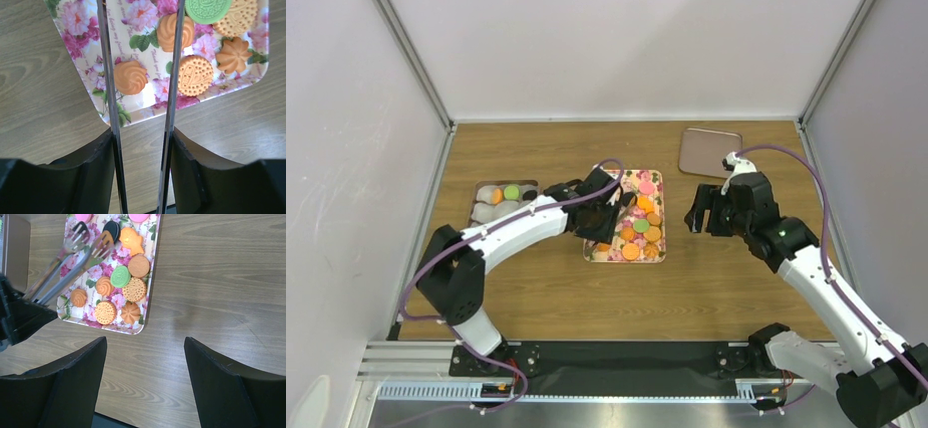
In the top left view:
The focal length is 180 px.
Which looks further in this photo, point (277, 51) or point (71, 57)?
point (277, 51)

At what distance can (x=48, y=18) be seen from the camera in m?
0.181

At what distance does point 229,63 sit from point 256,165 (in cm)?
19.7

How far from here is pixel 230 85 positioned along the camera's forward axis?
22.1 cm

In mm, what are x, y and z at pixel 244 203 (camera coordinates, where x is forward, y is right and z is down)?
(41, 24, 23)

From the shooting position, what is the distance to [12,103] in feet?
0.701

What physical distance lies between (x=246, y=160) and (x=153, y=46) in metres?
0.243

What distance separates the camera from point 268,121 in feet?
0.863

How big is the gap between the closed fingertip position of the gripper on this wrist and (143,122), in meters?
0.092

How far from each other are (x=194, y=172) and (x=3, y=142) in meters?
0.268

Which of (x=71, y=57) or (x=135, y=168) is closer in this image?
(x=71, y=57)

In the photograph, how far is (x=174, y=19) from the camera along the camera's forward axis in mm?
180

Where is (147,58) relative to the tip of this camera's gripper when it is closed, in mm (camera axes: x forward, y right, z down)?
(54, 5, -76)

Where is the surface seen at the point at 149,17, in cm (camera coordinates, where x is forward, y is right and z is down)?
(18.5, 0.5, -9.7)

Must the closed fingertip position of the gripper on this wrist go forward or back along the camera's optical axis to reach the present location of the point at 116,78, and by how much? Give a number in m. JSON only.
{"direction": "forward", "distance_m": 0.052}

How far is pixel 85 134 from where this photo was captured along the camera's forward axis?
0.241 m

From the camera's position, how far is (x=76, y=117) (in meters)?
0.229

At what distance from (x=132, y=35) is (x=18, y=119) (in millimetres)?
180

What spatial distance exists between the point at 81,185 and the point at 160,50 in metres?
0.171

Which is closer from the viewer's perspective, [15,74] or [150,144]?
[15,74]

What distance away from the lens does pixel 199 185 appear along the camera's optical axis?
63 millimetres

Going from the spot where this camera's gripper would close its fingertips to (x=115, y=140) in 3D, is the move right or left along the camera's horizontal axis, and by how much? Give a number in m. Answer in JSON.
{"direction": "left", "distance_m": 0.020}

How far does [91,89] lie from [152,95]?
0.245 feet

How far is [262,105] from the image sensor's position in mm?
250

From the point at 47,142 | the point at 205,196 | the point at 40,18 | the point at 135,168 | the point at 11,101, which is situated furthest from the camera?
the point at 135,168

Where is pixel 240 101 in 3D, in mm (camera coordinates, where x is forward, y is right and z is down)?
(243, 134, -10)

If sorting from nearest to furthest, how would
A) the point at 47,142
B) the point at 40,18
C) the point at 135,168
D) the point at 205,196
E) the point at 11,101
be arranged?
the point at 205,196 → the point at 40,18 → the point at 11,101 → the point at 47,142 → the point at 135,168
